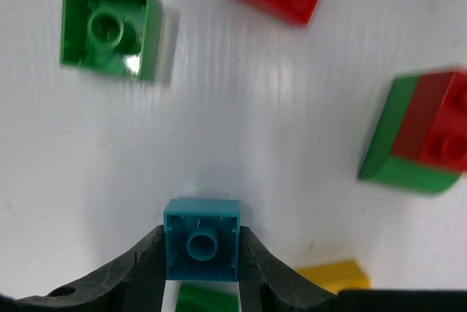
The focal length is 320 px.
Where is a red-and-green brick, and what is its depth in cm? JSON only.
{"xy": [422, 135], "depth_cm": 10.8}
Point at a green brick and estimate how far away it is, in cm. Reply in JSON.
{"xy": [111, 37], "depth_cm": 12.2}
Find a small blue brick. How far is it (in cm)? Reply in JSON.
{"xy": [202, 239], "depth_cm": 14.2}
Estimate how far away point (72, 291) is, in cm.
7.5
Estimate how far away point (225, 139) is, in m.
0.14
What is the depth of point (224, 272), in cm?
14.1
